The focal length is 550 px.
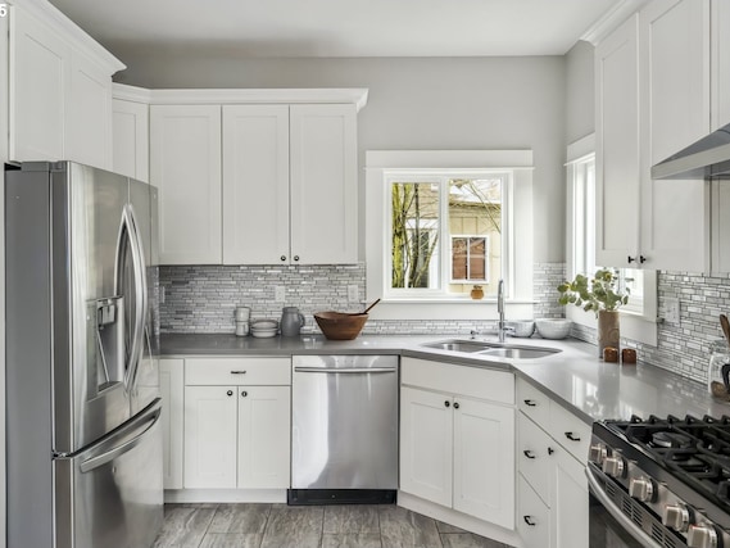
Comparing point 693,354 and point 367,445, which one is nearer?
point 693,354

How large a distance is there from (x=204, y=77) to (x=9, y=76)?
1697 millimetres

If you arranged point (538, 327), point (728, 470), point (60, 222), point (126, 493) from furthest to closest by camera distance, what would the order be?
1. point (538, 327)
2. point (126, 493)
3. point (60, 222)
4. point (728, 470)

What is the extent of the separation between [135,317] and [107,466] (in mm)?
622

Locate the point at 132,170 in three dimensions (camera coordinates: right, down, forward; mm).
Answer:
(-1376, -615, 3271)

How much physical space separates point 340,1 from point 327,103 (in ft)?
2.04

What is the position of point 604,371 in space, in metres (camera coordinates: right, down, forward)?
(1.06, 0.43, 2.47)

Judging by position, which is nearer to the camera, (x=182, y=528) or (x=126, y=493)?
(x=126, y=493)

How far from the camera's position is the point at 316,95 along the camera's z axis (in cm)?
331

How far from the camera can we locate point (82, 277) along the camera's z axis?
2036mm

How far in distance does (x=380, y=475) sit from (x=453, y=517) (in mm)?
442

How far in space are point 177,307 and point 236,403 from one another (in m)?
0.91

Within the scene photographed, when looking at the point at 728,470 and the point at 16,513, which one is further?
the point at 16,513

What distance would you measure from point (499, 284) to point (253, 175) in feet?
5.28

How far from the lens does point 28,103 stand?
2.15m

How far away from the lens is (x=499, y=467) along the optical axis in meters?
2.68

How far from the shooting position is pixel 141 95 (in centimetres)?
327

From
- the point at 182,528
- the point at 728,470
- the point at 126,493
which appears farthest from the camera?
the point at 182,528

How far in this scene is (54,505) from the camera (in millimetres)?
1985

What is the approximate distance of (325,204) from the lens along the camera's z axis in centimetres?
333

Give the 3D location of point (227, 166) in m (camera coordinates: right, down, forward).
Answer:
(-0.82, -0.65, 3.32)

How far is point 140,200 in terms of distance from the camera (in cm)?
254

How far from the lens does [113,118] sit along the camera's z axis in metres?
3.24
